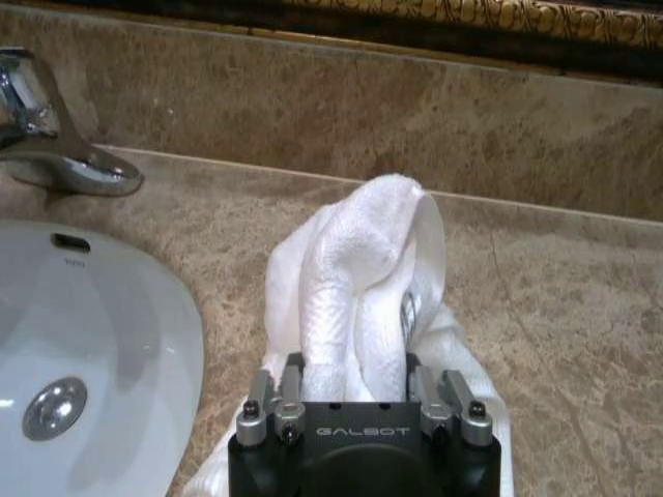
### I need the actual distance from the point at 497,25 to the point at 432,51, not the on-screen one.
2.9 inches

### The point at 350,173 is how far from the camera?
18.8 inches

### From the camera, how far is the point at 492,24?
15.0 inches

